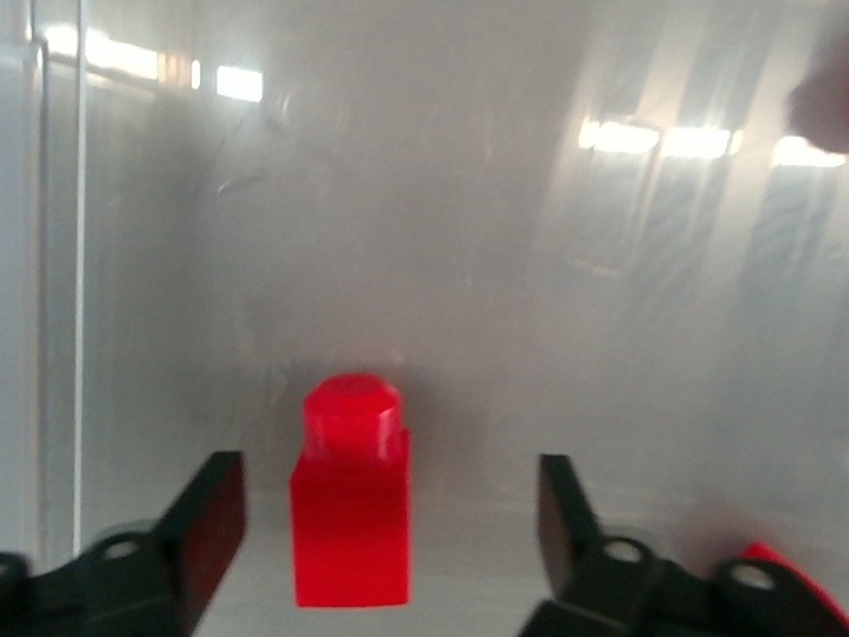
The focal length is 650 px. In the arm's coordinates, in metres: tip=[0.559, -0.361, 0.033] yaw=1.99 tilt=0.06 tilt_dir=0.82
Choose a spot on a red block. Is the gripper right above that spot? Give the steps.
Red block: pixel (351, 512)
Where the gripper would land: (390, 505)
Gap right in the picture ≈ -0.009 m
Gap up in the picture ≈ -0.001 m
Picture right, in the arm's axes = (cos(yaw), sin(yaw)) = (cos(1.99), sin(1.99)) = (-0.407, 0.913)
Picture up, in the arm's axes = (-sin(yaw), cos(yaw)) = (-0.913, -0.407)
Move = gap right × picture right + gap up × picture up = -0.009 × (-0.407, 0.913) + (-0.001) × (-0.913, -0.407) = (0.005, -0.008) m
New position = tip + move = (0.559, -0.361) + (0.005, -0.008) = (0.564, -0.369) m
Length of the move = √(0.005² + (-0.008)²) = 0.009 m
Lined up (within 0.02 m)? 0.009 < 0.02, so yes
